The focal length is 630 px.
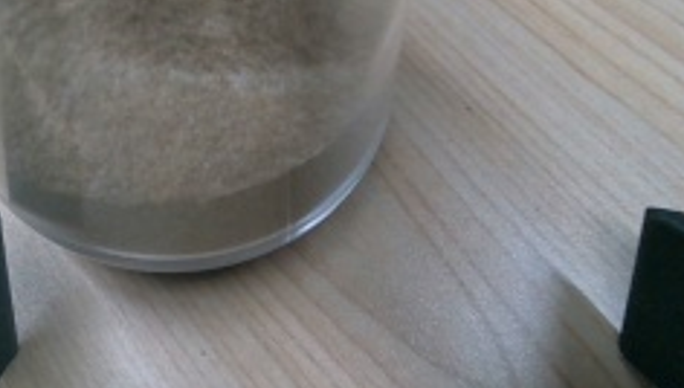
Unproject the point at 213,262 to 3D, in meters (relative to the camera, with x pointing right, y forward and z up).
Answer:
(-0.021, 0.102, -0.011)

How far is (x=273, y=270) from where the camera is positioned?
116 millimetres

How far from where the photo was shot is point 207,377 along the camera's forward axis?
105 millimetres

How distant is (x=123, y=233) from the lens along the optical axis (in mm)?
93

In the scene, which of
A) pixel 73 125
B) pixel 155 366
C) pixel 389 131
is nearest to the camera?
pixel 73 125

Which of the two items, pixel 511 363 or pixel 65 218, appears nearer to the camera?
pixel 65 218

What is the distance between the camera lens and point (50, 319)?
4.14 inches

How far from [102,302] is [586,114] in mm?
107

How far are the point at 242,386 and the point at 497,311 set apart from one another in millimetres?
48

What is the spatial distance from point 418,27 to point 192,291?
8.0 centimetres

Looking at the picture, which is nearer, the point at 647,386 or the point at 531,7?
the point at 647,386

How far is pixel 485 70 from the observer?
145 mm

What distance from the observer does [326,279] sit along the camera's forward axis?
117 millimetres

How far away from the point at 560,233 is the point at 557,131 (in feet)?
0.08

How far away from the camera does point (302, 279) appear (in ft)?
0.38

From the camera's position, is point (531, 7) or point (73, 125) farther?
point (531, 7)

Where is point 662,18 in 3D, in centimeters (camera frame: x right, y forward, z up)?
(7.5, 15.9, 4.2)

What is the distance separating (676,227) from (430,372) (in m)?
0.05

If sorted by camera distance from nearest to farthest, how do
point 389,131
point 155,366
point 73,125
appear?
point 73,125 → point 155,366 → point 389,131

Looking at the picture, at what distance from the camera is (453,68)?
0.14m

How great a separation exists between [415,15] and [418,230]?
5.5 centimetres

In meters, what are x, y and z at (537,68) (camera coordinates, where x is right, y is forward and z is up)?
(0.043, 0.147, 0.028)

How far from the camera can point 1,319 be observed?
78 mm
